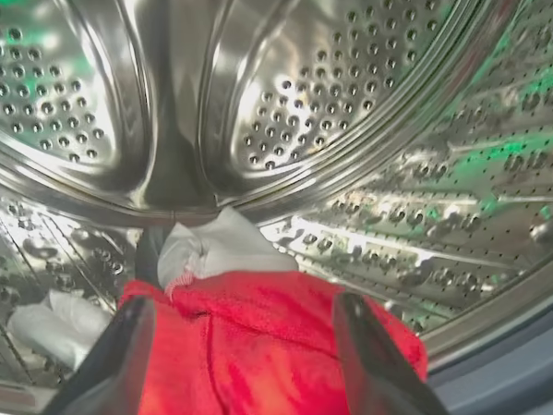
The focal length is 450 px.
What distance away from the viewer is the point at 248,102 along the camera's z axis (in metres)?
0.405

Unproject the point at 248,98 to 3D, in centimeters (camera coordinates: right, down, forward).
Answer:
(-2.4, -9.4, 40.4)

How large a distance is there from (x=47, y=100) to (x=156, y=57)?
99 mm

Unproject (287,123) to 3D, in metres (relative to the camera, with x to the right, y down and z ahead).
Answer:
(0.010, -0.073, 0.414)

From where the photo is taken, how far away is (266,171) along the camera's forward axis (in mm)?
429

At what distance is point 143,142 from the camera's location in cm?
40.3

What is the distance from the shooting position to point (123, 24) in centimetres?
36.0

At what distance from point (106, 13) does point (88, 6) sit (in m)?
0.014

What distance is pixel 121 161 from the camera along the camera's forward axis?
15.90 inches

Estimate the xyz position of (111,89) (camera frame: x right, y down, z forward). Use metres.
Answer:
(-0.139, -0.099, 0.381)

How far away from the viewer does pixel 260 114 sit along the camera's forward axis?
0.412m

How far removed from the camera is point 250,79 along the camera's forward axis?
398 mm

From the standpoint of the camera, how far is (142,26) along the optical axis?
36.2 centimetres

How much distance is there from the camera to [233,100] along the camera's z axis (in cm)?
40.2
